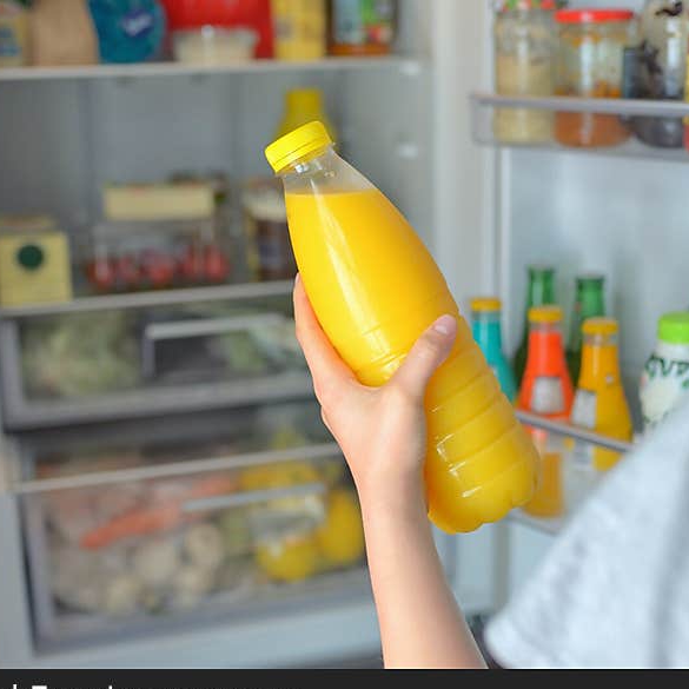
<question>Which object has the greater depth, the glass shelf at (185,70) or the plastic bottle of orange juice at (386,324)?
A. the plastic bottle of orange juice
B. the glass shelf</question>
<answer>B</answer>
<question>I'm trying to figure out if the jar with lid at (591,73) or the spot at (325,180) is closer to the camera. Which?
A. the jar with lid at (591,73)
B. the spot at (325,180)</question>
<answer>B</answer>
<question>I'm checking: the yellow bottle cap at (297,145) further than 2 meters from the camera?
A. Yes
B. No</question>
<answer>B</answer>
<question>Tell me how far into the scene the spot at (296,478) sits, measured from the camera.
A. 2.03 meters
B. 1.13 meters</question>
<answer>A</answer>
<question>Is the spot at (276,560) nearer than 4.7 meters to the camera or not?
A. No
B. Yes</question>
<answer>B</answer>
